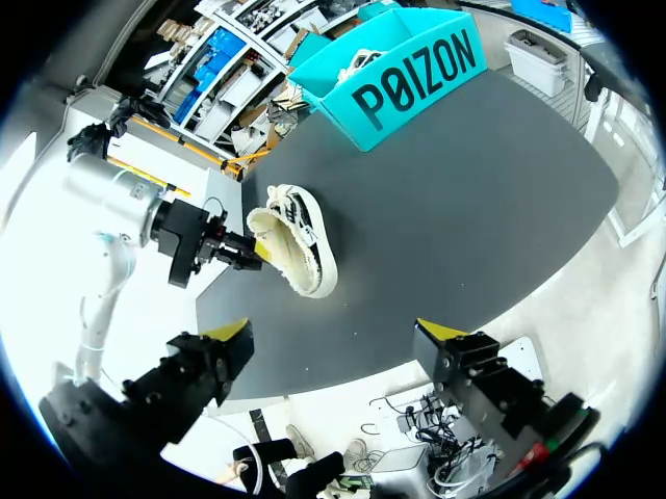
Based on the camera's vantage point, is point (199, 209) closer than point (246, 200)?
Yes

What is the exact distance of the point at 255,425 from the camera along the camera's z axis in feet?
4.14

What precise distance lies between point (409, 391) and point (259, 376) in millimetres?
697

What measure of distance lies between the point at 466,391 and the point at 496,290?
243mm

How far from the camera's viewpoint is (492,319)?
0.22m

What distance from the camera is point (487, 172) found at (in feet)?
0.87

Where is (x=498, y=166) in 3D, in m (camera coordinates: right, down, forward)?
(0.260, -0.128, 0.256)

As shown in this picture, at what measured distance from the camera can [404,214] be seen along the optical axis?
33.5 centimetres

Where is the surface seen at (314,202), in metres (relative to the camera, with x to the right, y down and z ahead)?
(-0.037, -0.088, 0.416)

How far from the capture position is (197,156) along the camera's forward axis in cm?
193.5

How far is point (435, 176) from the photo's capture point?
31.8 cm

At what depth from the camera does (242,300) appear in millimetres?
520

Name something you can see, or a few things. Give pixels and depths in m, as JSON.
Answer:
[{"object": "shoe", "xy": [296, 244], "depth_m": 0.372}]

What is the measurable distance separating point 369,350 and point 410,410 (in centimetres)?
75.1

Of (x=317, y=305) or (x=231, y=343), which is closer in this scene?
(x=231, y=343)

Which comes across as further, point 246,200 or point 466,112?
point 246,200

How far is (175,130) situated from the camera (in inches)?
65.18

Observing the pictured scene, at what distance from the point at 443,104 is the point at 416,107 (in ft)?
0.21
